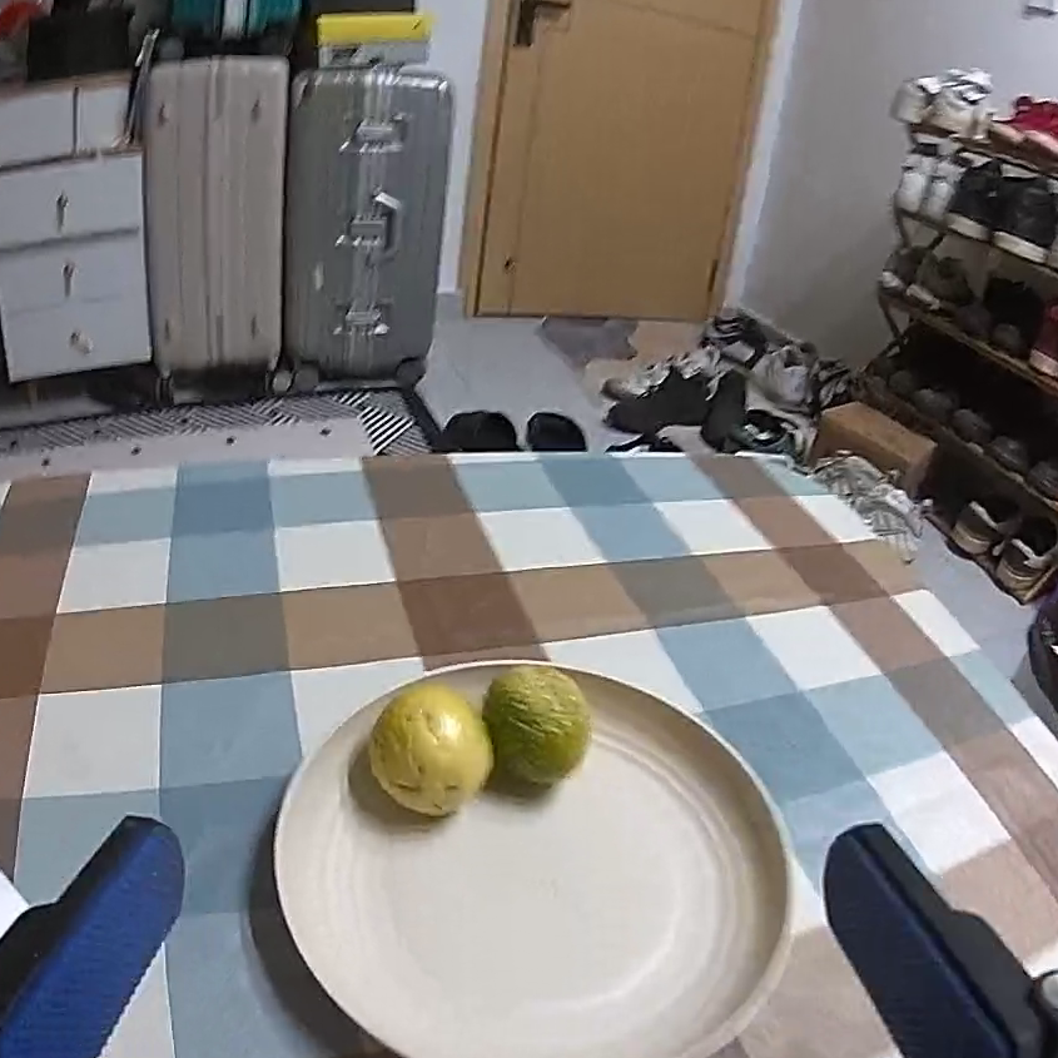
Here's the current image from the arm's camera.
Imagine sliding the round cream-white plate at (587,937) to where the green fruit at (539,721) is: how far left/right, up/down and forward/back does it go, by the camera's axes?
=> Left by 1.8 centimeters, up by 7.9 centimeters, forward by 3.2 centimeters.
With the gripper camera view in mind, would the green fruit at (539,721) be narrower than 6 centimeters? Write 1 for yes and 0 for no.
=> 1
